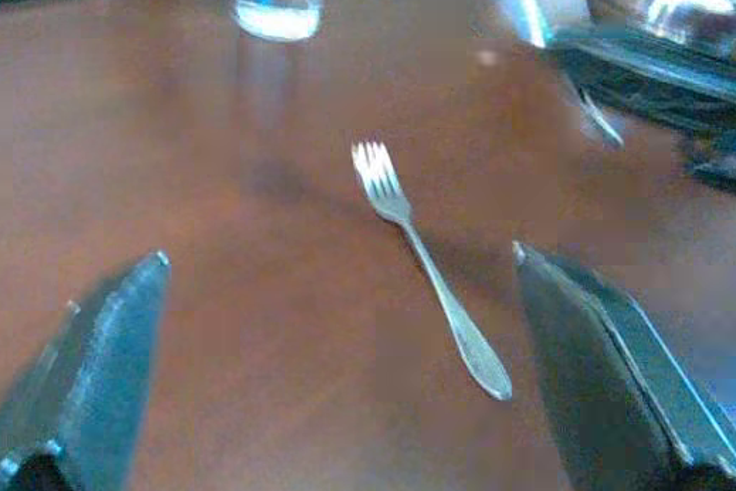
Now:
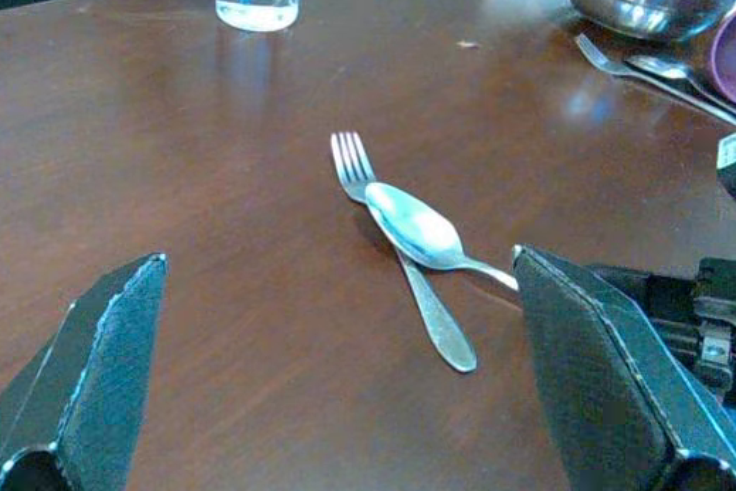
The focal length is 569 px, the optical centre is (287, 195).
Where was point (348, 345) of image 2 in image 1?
[379, 366]
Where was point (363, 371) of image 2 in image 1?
[396, 394]
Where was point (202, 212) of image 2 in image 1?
[225, 222]
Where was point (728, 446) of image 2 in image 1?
on the gripper
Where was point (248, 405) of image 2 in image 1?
[278, 427]
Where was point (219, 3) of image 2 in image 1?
[239, 7]
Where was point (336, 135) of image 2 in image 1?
[362, 145]
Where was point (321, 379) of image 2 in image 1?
[352, 402]
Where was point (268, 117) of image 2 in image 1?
[291, 125]
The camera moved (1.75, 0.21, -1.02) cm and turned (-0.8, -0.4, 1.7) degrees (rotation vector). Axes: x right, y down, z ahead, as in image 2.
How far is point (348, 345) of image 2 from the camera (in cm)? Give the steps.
Match in image 1: (379, 366)
Lens distortion: small
Corrected for the turn = (379, 366) rotated by (0.8, 0.4, -1.7) degrees = (388, 355)
Disparity in x = 388 - 348 = 40 px
Pixels from centre = 388 - 287 = 101 px
Depth = (focal length · move right - pixels from centre · move ahead) / disparity = (569 · 1.75 - 101 · (-1.02)) / 40 = (995.75 - (-103.02)) / 40 = 1098.77 / 40 = 27.5 cm
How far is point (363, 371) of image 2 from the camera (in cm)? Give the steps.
Match in image 1: (396, 394)
Lens distortion: small
Corrected for the turn = (396, 394) rotated by (0.8, 0.4, -1.7) degrees = (405, 382)
Disparity in x = 405 - 363 = 42 px
Pixels from centre = 405 - 287 = 118 px
Depth = (focal length · move right - pixels from centre · move ahead) / disparity = (569 · 1.75 - 118 · (-1.02)) / 42 = (995.75 - (-120.36)) / 42 = 1116.11 / 42 = 26.6 cm
